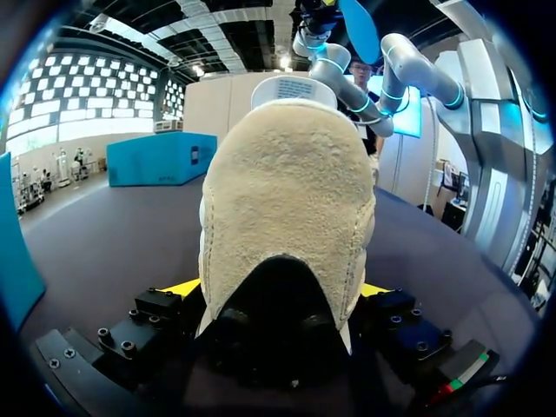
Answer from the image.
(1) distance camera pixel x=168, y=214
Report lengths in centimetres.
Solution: 25.9 cm
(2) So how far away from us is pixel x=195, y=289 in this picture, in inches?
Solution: 3.3 in
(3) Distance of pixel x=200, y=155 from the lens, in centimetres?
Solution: 54.1 cm
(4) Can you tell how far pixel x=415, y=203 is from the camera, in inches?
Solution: 86.7 in
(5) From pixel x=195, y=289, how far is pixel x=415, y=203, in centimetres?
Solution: 303.0 cm
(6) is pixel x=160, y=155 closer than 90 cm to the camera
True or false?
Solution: true
